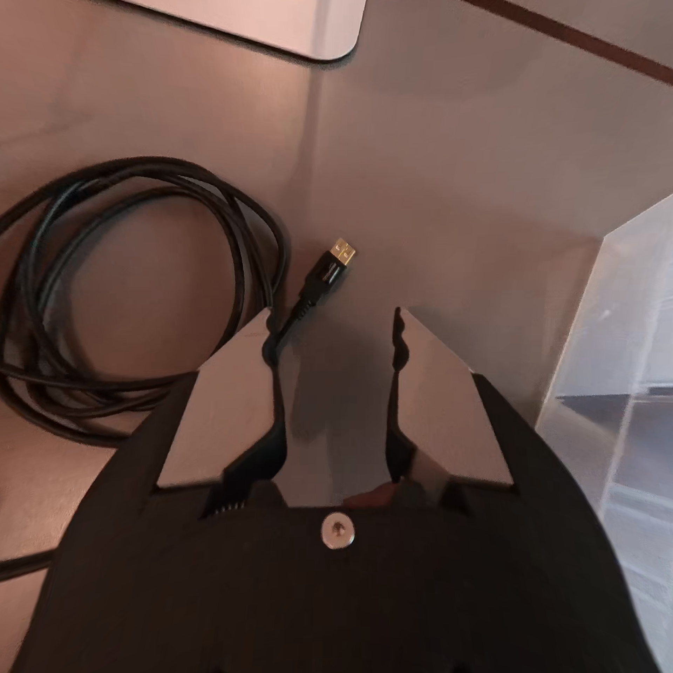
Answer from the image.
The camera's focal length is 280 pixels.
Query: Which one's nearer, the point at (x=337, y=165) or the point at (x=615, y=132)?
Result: the point at (x=337, y=165)
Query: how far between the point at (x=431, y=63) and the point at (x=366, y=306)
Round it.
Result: 20 centimetres
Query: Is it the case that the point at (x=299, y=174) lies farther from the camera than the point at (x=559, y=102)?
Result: no
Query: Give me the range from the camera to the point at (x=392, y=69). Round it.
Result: 21 centimetres
